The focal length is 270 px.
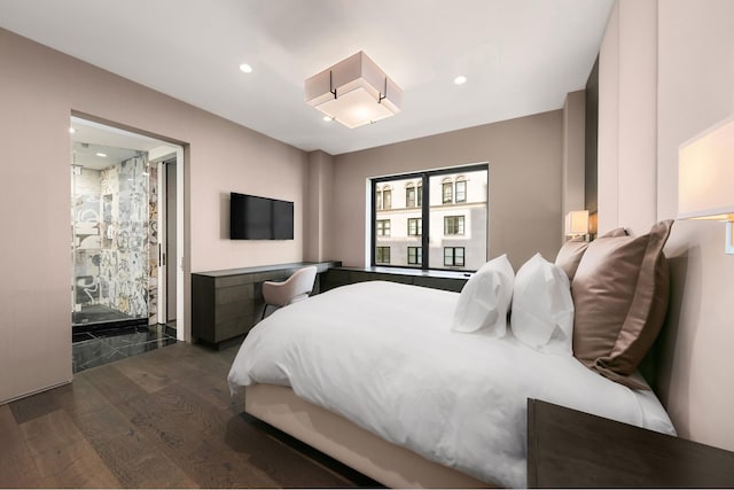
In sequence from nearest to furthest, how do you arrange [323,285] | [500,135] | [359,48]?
[359,48] → [500,135] → [323,285]

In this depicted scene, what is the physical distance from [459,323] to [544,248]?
98.5 inches

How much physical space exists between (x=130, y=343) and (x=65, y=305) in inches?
42.2

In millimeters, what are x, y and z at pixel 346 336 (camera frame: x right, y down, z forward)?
(-99, 454, 1356)

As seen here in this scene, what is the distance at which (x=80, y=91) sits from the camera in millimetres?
2266

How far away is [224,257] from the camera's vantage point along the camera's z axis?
11.3 ft

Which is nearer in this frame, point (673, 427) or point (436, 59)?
point (673, 427)

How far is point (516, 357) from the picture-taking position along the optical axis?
3.58 feet

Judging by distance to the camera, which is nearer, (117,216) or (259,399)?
(259,399)

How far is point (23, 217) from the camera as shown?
201 cm

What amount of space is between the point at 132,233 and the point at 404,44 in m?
4.24

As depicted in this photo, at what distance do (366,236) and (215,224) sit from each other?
218 cm

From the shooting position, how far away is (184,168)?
3084 millimetres

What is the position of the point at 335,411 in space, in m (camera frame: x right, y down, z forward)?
(-0.15, 0.77, 1.27)

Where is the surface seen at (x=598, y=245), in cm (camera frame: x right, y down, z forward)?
(110, 0, 130)

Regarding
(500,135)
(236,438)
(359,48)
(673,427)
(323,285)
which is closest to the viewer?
(673,427)

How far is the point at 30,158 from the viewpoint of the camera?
6.66 ft

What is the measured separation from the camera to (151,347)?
2980 mm

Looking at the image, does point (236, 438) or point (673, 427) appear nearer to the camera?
point (673, 427)

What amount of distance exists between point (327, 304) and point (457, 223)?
3240mm

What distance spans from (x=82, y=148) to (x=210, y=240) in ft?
6.92

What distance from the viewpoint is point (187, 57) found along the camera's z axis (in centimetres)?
226

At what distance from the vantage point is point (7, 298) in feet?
6.41
